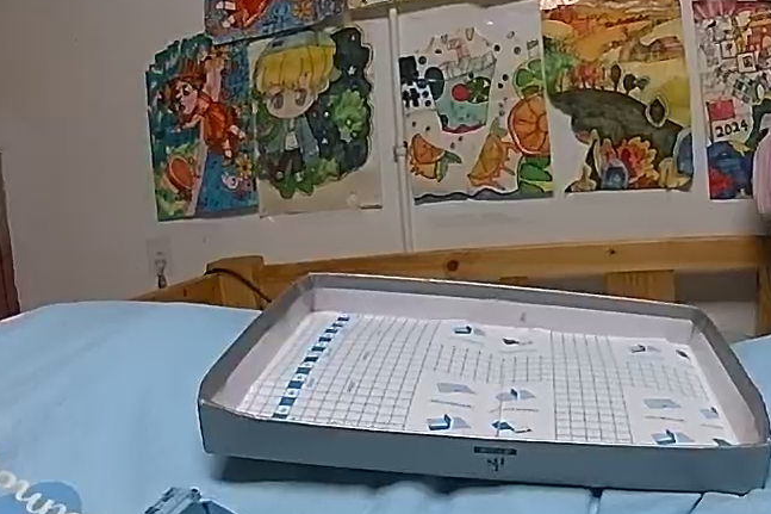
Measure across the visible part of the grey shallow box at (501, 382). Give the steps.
Actual size: about 37.7 cm
Opposite edges: (216, 363), (761, 401)
Apparent size = sqrt((761 - 216)^2 + (401 - 363)^2) = 546 px
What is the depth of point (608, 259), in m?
1.28
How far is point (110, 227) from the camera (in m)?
1.44
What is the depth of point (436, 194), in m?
1.33
